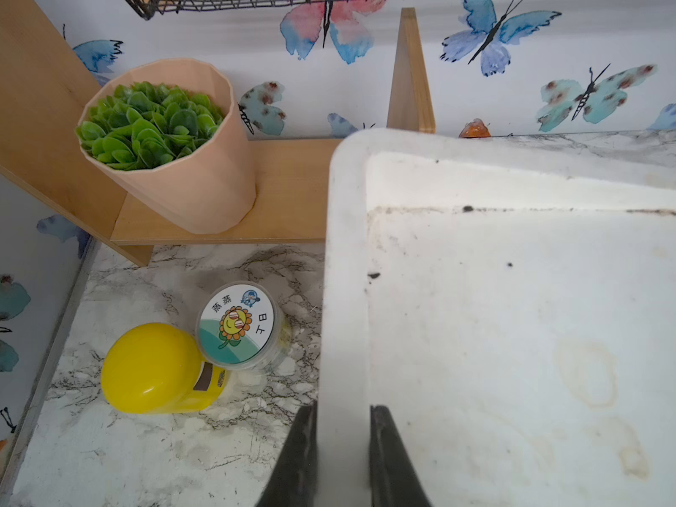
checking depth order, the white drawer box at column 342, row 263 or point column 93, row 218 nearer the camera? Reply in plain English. In this photo, of the white drawer box at column 342, row 263 and point column 93, row 218, the one closer to the camera is the white drawer box at column 342, row 263.
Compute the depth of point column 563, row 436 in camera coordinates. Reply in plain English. Point column 563, row 436 appears at a camera distance of 106 millimeters.
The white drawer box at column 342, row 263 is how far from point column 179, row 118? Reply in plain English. distance from point column 179, row 118 to the white drawer box at column 342, row 263 is roughly 228 millimeters
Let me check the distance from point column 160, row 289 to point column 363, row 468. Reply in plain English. Point column 160, row 289 and point column 363, row 468 are 401 millimeters apart.
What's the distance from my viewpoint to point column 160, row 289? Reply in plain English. Point column 160, row 289 sits 385 millimeters from the camera.
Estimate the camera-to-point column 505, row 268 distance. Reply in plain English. From the lens, point column 505, row 268 is about 132 millimeters away.
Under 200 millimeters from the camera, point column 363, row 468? Yes
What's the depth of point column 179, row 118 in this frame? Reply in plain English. The depth of point column 179, row 118 is 242 millimeters.
